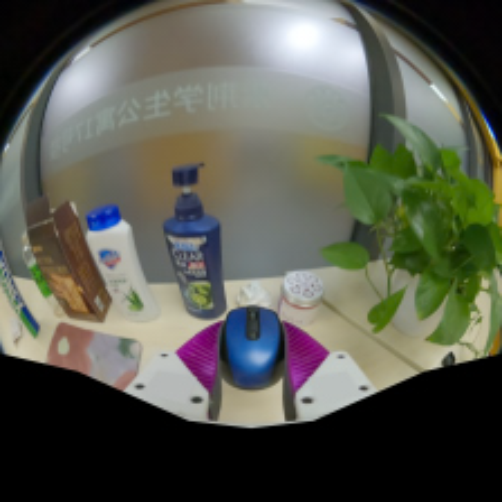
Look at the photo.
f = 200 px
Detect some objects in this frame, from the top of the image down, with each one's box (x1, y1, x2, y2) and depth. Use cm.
- dark blue pump bottle: [164, 164, 226, 318], 23.0 cm
- white bottle: [87, 204, 161, 323], 20.9 cm
- small round jar: [278, 271, 323, 325], 27.8 cm
- crumpled white tissue: [235, 280, 271, 307], 32.3 cm

